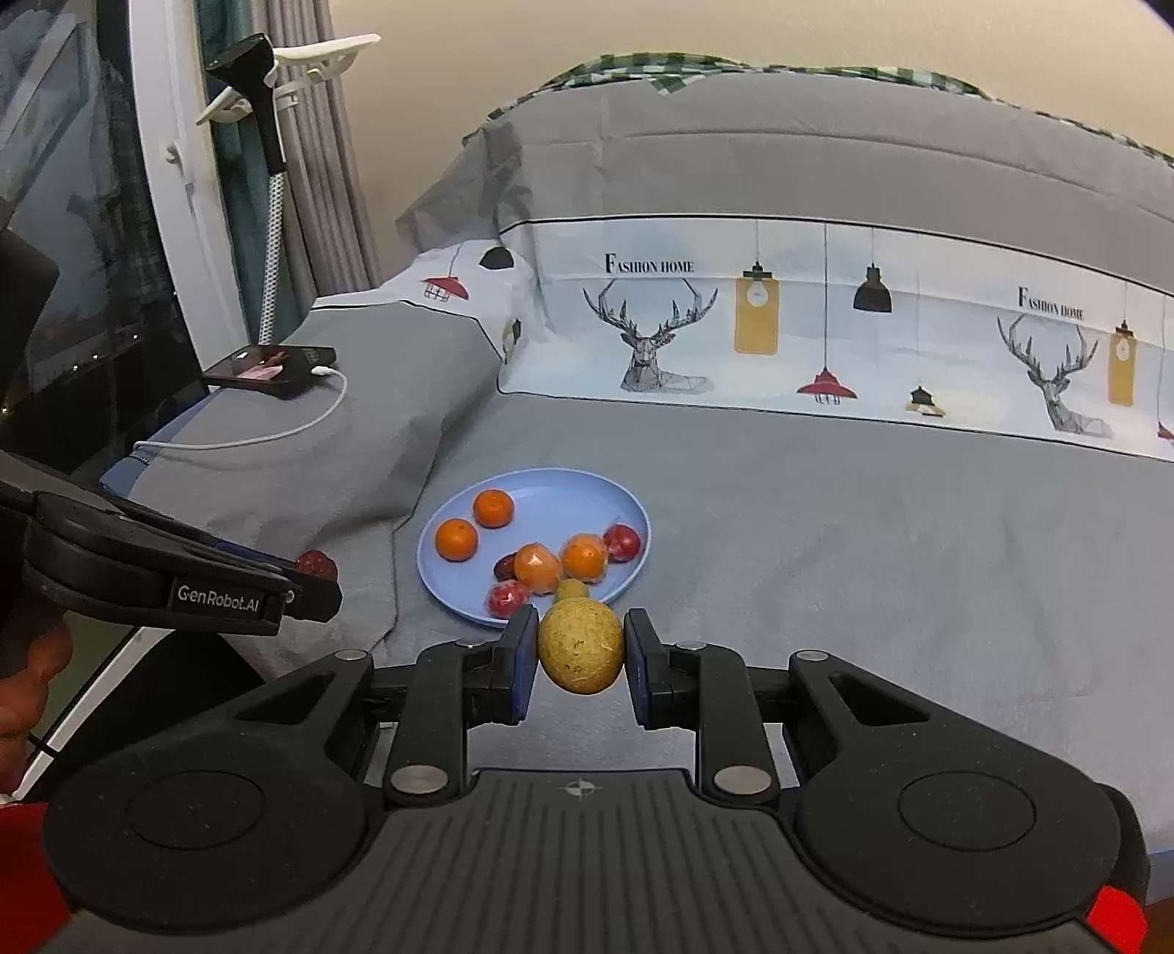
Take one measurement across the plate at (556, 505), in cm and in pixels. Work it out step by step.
True span ≈ 19.8 cm
Opposite edges: (418, 571), (647, 516)
Apparent span = √((647 - 418)² + (571 - 516)²) = 236 px
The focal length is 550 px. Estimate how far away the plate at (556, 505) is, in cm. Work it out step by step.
Distance = focal length × true span / apparent span = 550 × 19.8 / 236 = 46.1 cm
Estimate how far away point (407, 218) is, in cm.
86.6
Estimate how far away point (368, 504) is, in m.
0.457
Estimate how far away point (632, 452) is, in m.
0.591
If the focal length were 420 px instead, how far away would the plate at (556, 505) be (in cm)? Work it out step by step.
Distance = focal length × true span / apparent span = 420 × 19.8 / 236 = 35.2 cm
